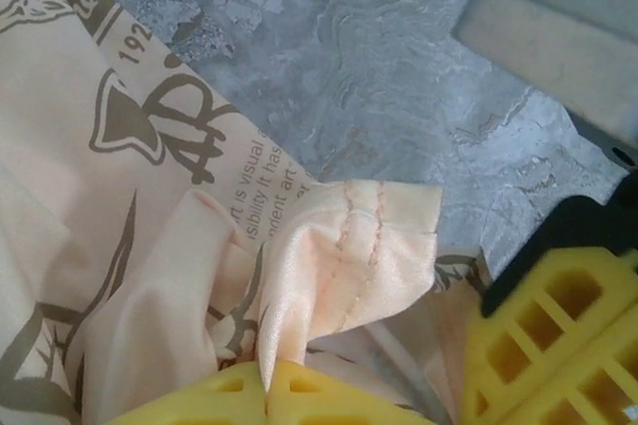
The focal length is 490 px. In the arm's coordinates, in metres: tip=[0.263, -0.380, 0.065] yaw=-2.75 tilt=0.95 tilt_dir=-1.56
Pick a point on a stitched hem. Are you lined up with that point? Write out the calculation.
Stitched hem: pixel (363, 237)
Where the gripper would land if lowered vertically: (183, 397)
Error right in the image ≈ 0.008 m
Error up in the image ≈ 0.025 m
Image right, in the arm's axes = (cos(yaw), sin(yaw)) = (cos(-2.75), sin(-2.75)) = (-0.924, -0.382)
Image up, in the arm's axes = (-sin(yaw), cos(yaw)) = (0.382, -0.924)
Move = error right × image right + error up × image up = 0.008 × (-0.924, -0.382) + 0.025 × (0.382, -0.924) = (0.002, -0.026) m
Goal = tip + move = (0.263, -0.380) + (0.002, -0.026) = (0.265, -0.406) m
Distance to move = √(0.002² + (-0.026)²) = 0.026 m
Lined up (within 0.02 m)? 0.026 ≥ 0.02, so no
